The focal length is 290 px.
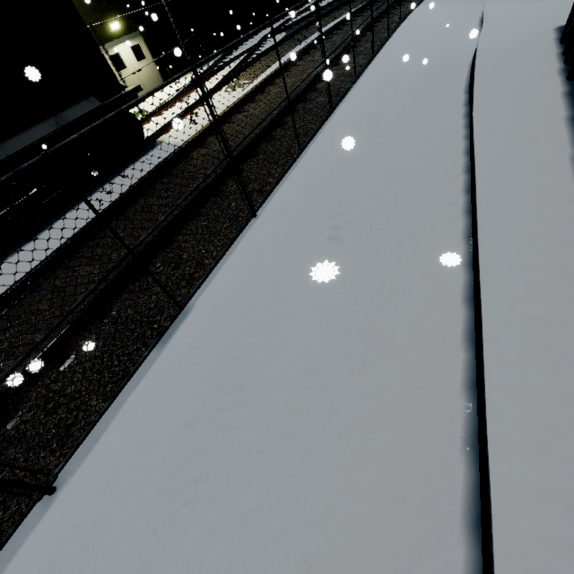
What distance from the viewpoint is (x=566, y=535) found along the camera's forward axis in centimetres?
158

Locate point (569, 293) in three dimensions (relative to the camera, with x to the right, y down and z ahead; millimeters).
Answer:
(2405, 57, 2447)

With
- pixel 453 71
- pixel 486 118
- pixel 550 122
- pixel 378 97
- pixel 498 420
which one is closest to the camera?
pixel 498 420

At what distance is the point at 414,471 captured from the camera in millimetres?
2318

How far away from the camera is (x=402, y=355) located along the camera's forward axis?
297 cm

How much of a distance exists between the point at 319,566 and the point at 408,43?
12.8m

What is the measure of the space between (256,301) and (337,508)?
2.16 metres

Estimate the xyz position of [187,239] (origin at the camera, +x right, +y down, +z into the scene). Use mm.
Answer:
(-1623, -786, 4699)

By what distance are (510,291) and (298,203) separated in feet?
10.4

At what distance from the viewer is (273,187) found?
530 centimetres

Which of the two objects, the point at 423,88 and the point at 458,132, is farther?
the point at 423,88

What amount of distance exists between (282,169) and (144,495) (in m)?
5.33

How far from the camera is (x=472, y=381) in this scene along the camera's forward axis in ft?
8.62

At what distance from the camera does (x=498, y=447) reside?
190cm

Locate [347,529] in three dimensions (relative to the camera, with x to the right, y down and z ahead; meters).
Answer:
(0.46, 1.86, 2.20)

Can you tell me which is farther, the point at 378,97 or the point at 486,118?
the point at 378,97

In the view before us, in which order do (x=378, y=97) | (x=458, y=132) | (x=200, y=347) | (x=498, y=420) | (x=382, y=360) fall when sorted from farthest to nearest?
(x=378, y=97) → (x=458, y=132) → (x=200, y=347) → (x=382, y=360) → (x=498, y=420)

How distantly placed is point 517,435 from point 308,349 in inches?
72.9

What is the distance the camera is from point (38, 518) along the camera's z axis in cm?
255

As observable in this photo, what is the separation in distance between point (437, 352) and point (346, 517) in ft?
5.49

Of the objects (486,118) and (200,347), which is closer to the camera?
(200,347)

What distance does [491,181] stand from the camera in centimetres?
364

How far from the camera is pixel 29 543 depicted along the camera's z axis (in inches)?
96.3
